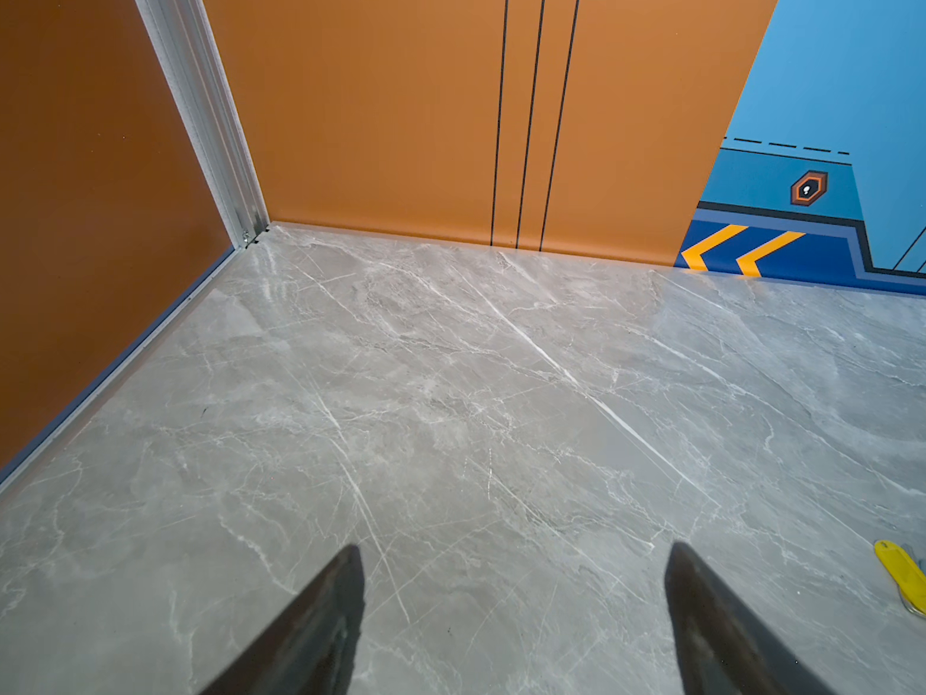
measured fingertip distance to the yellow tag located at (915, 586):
36 cm
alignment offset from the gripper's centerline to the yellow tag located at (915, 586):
right: 29 cm, down: 18 cm
